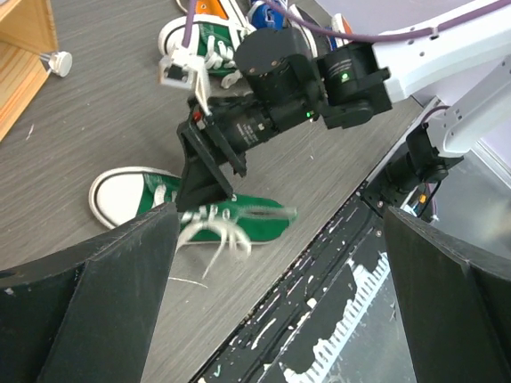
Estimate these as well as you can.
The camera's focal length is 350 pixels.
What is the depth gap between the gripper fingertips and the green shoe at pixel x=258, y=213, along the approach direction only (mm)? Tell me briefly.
Around 175 millimetres to go.
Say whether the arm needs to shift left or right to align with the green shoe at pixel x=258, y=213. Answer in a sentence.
It's left for the green shoe at pixel x=258, y=213.
